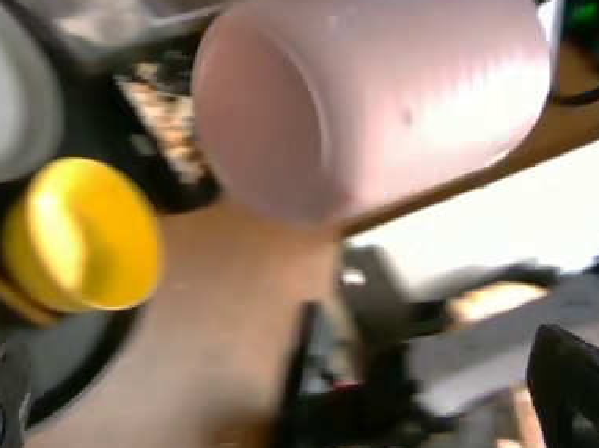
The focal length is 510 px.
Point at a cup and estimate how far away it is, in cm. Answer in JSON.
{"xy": [385, 77], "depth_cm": 12.1}
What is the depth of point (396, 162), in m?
0.127
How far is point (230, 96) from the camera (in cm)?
13.6
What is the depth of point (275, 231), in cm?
76.5
